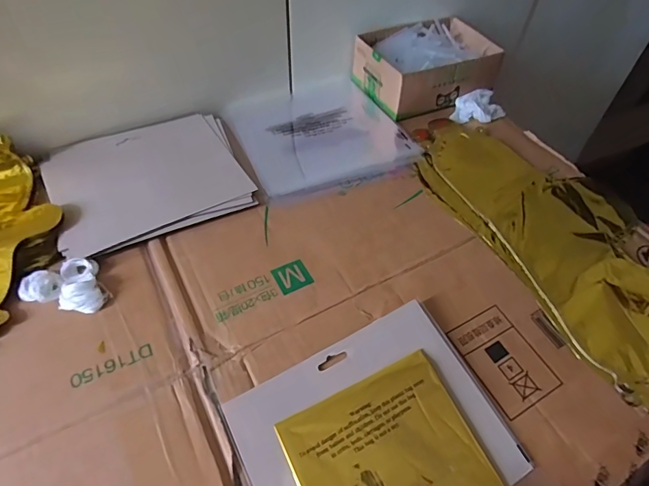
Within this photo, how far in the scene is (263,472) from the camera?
333 millimetres

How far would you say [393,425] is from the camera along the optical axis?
347 millimetres

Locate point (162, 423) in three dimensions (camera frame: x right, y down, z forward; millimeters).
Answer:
(-126, 141, 353)

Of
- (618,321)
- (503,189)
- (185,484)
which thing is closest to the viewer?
(185,484)

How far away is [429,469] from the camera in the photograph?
333 millimetres

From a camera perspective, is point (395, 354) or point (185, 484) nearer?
point (185, 484)

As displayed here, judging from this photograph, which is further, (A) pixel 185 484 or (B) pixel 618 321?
(B) pixel 618 321

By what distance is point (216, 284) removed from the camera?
43.5cm

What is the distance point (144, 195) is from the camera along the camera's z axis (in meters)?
0.496

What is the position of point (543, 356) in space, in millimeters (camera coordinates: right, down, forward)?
(205, 107, 396)

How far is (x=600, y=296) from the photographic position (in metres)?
0.431

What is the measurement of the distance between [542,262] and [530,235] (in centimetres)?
3.4

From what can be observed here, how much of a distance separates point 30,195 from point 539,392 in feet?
1.830

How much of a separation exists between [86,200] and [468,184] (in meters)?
0.437

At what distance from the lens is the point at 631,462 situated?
1.133ft

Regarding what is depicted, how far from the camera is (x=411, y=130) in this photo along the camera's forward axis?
23.67 inches

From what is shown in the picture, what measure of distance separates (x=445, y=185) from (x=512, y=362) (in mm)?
228

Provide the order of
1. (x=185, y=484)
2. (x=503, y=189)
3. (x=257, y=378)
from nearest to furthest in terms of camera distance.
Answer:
(x=185, y=484) < (x=257, y=378) < (x=503, y=189)

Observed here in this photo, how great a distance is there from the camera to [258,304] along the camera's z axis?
16.59 inches

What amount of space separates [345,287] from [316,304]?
34mm

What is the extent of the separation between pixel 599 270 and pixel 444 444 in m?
0.260

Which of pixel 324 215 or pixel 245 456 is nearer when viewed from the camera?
pixel 245 456

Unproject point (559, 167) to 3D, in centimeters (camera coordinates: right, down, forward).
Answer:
(31.3, -10.1, 55.7)
